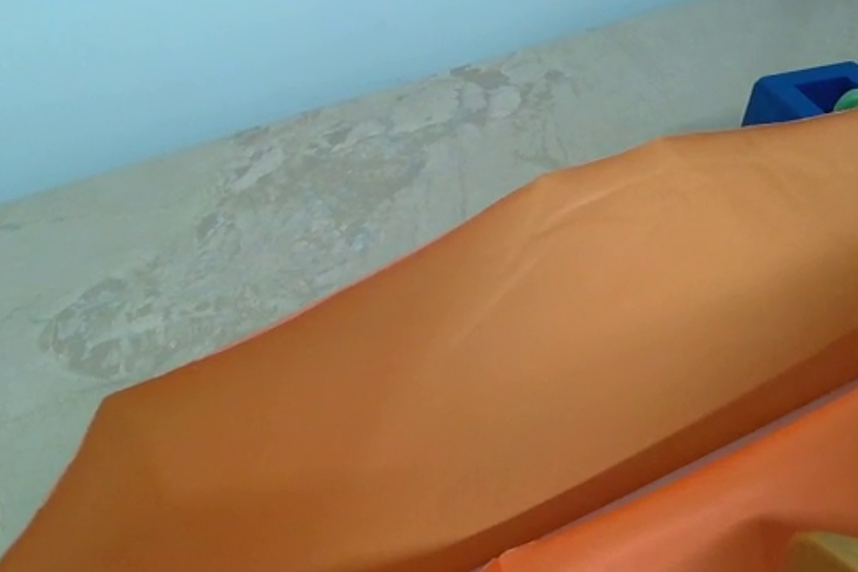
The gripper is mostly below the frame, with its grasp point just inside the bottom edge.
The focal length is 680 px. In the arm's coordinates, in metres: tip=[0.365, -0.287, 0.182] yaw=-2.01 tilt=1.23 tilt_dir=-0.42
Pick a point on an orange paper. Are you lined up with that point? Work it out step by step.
Orange paper: pixel (813, 246)
Going straight down, the gripper lands: below the image
Error right in the image: about 0.063 m
Error up in the image: about 0.045 m
Image right, in the arm's axes = (cos(yaw), sin(yaw)) = (cos(-2.01), sin(-2.01)) = (-0.425, -0.905)
Image up, in the arm's axes = (-sin(yaw), cos(yaw)) = (0.905, -0.425)
Move = error right * image right + error up * image up = 0.063 * (-0.425, -0.905) + 0.045 * (0.905, -0.425) = (0.014, -0.076) m
Goal = tip + move = (0.365, -0.287) + (0.014, -0.076) = (0.379, -0.363) m
Length of the move = sqrt(0.014^2 + (-0.076)^2) = 0.077 m
Lined up (within 0.02 m)? 0.077 >= 0.02, so no
